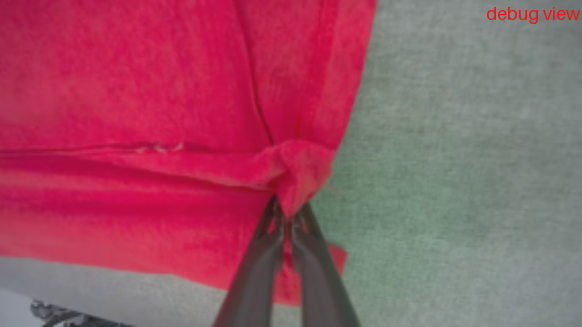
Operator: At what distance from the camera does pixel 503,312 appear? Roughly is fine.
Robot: Approximately 4 in.
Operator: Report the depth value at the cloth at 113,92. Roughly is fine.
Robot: Maybe 4 in.
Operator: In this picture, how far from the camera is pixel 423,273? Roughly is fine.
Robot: Close to 4 in.
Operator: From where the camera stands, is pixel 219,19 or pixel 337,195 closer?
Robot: I'd say pixel 219,19.
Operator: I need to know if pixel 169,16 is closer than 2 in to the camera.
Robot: no
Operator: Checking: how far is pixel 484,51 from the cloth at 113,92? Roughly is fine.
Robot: Somewhere around 5 in.
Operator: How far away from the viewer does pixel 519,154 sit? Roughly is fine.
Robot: Somewhere near 3 in.
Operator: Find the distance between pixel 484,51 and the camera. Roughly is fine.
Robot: Roughly 3 in.
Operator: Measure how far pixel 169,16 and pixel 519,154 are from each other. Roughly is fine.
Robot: approx 5 in
